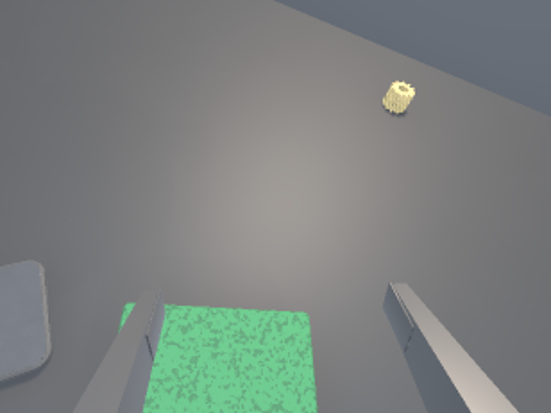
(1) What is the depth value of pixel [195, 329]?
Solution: 7.4 in
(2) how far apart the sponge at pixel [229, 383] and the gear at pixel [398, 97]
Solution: 13.4 in
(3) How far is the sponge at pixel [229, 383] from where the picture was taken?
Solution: 7.0 in
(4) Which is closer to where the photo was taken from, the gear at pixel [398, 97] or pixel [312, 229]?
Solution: pixel [312, 229]
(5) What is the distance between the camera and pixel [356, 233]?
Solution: 11.6 in
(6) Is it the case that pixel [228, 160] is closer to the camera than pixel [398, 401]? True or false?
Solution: false
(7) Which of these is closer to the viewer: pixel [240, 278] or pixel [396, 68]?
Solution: pixel [240, 278]
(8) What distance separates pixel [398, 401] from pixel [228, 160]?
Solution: 8.9 in
